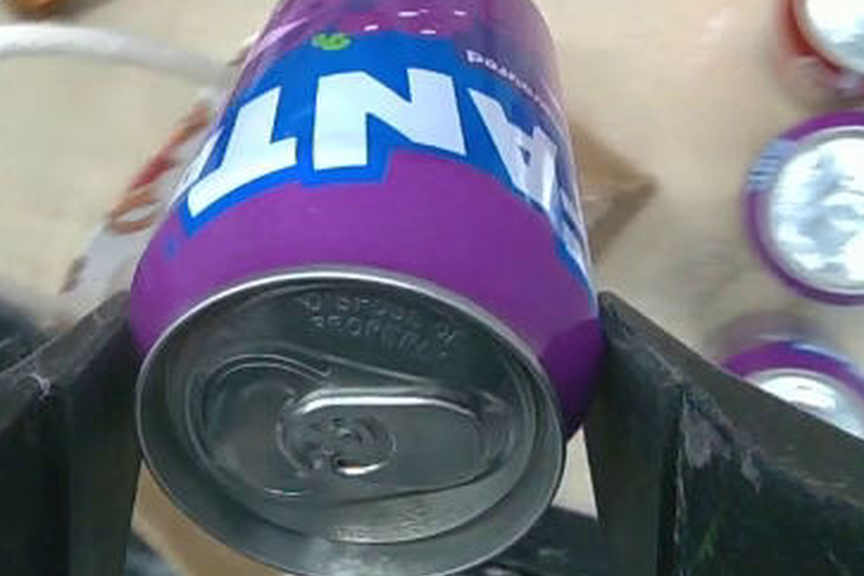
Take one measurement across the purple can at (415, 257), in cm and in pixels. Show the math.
Physical size: about 6.1 cm
Edge pixels: (131, 303), (582, 230)
Size in pixels = sqrt((582 - 131)^2 + (303 - 230)^2) = 457 px
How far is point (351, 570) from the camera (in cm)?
12.6
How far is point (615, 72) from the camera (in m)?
0.43
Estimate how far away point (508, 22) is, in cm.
16.6
